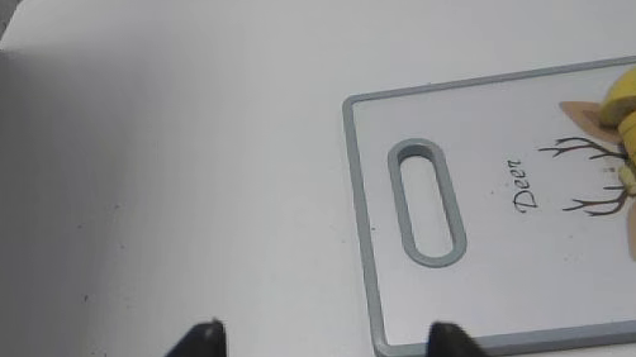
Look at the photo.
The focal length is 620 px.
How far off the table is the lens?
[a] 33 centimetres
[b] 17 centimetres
[a] 33 centimetres
